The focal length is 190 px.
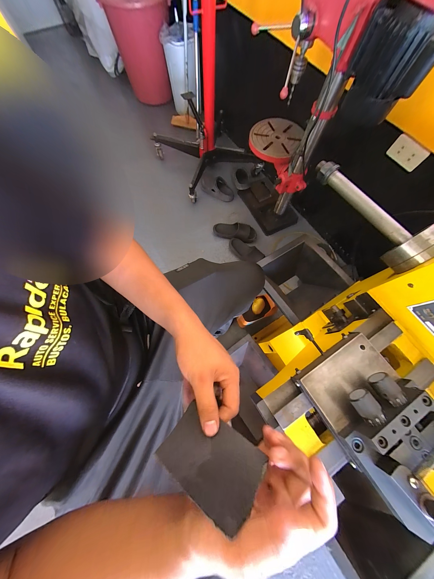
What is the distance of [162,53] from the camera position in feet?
4.305

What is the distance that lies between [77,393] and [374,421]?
0.393 meters

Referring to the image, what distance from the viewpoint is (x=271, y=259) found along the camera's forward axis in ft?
2.357

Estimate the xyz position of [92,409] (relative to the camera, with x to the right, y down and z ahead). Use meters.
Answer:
(-0.165, 0.159, 0.247)

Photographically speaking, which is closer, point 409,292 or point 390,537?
point 409,292

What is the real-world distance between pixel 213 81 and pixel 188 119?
0.362m

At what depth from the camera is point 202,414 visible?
0.218 metres

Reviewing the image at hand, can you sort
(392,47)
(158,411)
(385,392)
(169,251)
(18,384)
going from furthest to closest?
(169,251), (392,47), (158,411), (385,392), (18,384)

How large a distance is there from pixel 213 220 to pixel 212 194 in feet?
0.594

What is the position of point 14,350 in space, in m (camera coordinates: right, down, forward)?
(-0.174, 0.052, 0.159)

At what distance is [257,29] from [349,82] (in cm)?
34.1

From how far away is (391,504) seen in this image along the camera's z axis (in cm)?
25.2

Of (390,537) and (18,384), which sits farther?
(390,537)

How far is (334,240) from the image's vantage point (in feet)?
3.618

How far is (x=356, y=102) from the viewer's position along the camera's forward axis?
1.756 feet

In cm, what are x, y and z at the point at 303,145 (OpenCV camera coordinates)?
(34.9, -58.0, 74.5)

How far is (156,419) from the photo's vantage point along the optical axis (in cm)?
37.6

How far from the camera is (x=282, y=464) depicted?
176 mm

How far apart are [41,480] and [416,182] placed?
1.169 metres

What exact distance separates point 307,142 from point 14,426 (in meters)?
1.050

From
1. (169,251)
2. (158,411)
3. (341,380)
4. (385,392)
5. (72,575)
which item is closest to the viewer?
(72,575)

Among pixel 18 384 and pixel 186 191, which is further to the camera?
pixel 186 191

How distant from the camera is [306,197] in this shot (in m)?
1.079
